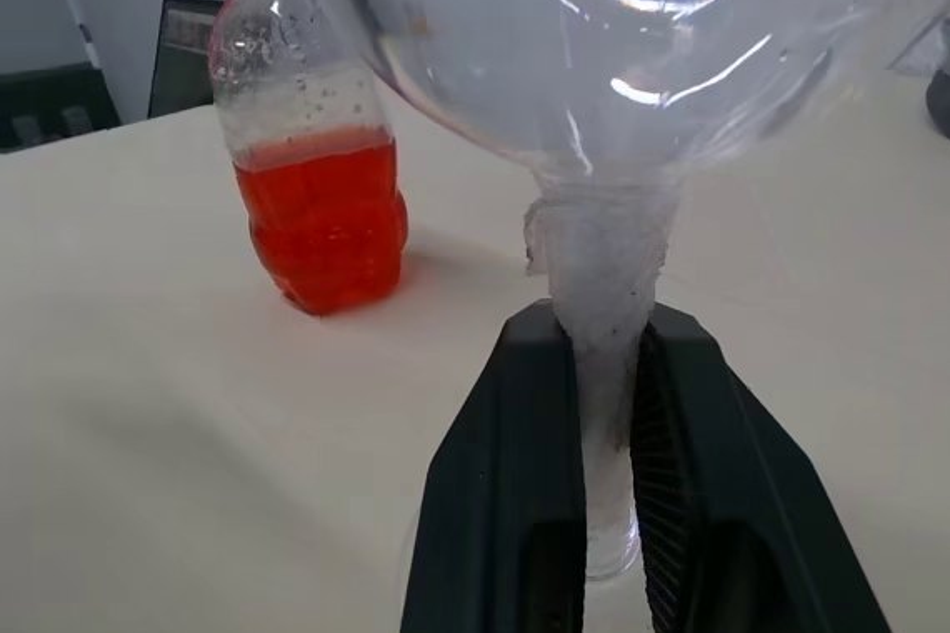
- Is the red drink too big across to fit between gripper fingers set to 4 cm?
- Yep
- What should the robot do to move the red drink located at (327, 214) to where the bottle located at (305, 127) is? Give the distances along the camera's left/right, up/down and forward/back.
- 0.5 cm to the left; 3.2 cm up; 1.1 cm back
